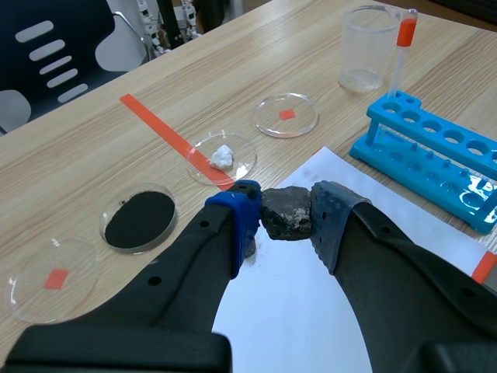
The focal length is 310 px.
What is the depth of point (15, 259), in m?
0.335
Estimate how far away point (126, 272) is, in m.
0.312
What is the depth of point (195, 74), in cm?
52.9
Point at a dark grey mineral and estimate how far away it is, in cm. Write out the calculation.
Position in the image: (285, 214)
Opposite edges: (285, 188), (286, 240)
Size in pixels = sqrt((286 - 285)^2 + (240 - 188)^2) = 52 px
Actual size ≈ 2.4 cm
Depth = focal length * actual size / size in pixels = 310 * 2.4 / 52 = 14.3 cm
